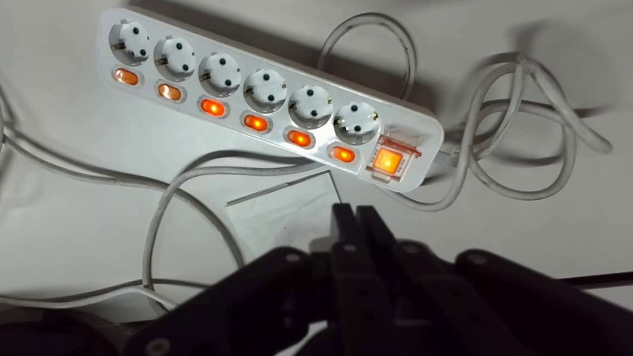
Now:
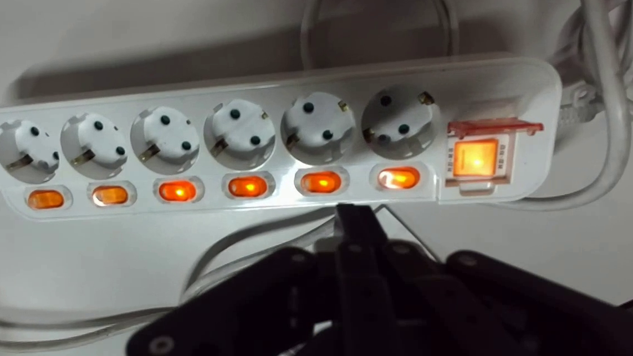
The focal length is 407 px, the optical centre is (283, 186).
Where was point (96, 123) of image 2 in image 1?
[178, 44]
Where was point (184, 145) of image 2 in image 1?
[227, 81]
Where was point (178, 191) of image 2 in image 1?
[213, 107]
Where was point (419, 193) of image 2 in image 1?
[350, 167]
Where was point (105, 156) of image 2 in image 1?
[174, 66]
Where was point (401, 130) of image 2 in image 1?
[355, 128]
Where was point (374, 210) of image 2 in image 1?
[321, 172]
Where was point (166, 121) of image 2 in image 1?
[223, 62]
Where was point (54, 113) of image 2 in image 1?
[159, 28]
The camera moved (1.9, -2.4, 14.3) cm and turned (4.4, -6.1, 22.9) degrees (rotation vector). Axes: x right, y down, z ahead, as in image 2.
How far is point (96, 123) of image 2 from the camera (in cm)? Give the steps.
In image 1: (178, 44)
Lens distortion: small
Without the rotation = (178, 44) rotated by (-4.4, 6.1, -22.9) degrees = (185, 122)
Parallax in x = 185 - 96 = 89 px
Pixels from centre = 185 - 283 = -98 px
Depth = (focal length * move right - pixels from centre * move ahead) / parallax = (407 * 1.9 - (-98) * 14.3) / 89 = (773.3 - (-1401.4)) / 89 = 2174.7 / 89 = 24.4 cm
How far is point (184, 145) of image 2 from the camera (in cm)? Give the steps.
In image 1: (227, 81)
Lens distortion: small
Without the rotation = (227, 81) rotated by (-4.4, 6.1, -22.9) degrees = (241, 135)
Parallax in x = 241 - 184 = 57 px
Pixels from centre = 241 - 283 = -42 px
Depth = (focal length * move right - pixels from centre * move ahead) / parallax = (407 * 1.9 - (-42) * 14.3) / 57 = (773.3 - (-600.6)) / 57 = 1373.9 / 57 = 24.1 cm
